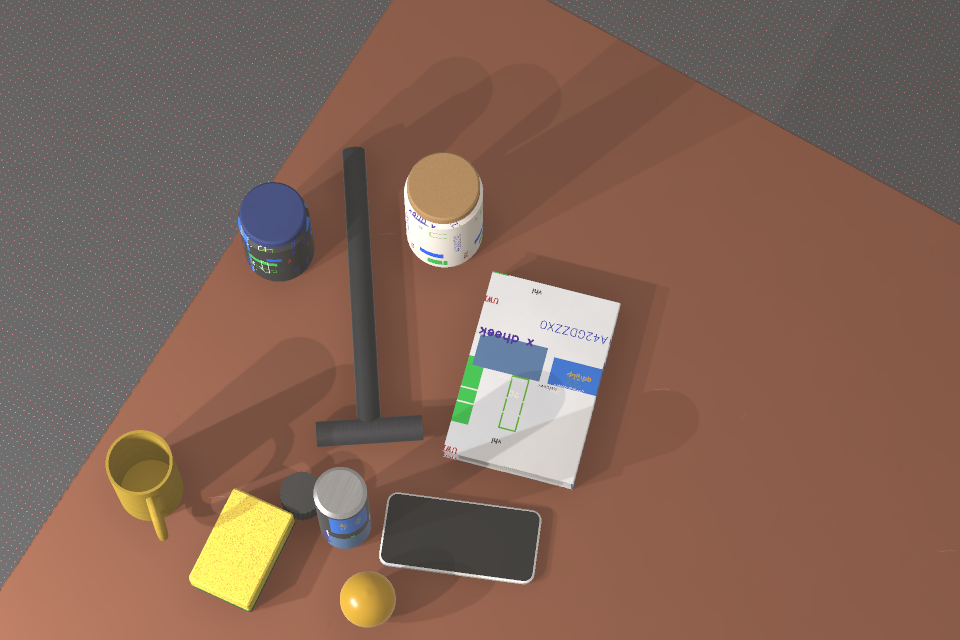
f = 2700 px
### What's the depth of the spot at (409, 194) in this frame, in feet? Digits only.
9.0

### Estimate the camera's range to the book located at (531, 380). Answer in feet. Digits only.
9.2

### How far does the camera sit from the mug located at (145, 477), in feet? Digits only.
9.1

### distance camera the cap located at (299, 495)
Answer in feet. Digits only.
9.0

